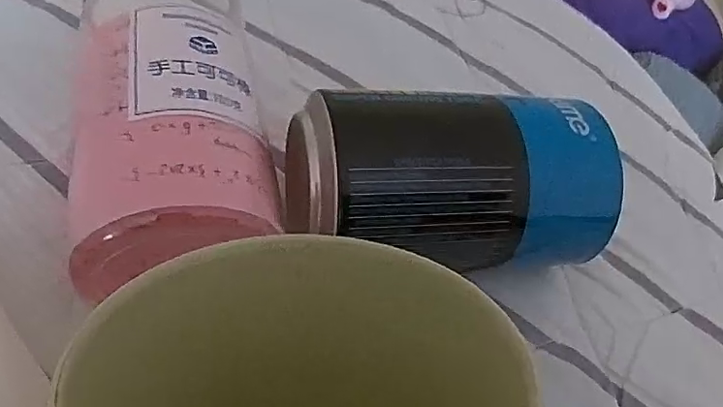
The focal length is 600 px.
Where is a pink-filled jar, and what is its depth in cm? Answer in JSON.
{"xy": [173, 168], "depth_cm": 15.4}
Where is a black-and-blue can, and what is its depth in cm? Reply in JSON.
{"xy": [464, 181], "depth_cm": 17.6}
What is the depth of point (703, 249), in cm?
24.8
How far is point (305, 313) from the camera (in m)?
0.116
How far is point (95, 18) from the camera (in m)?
0.198
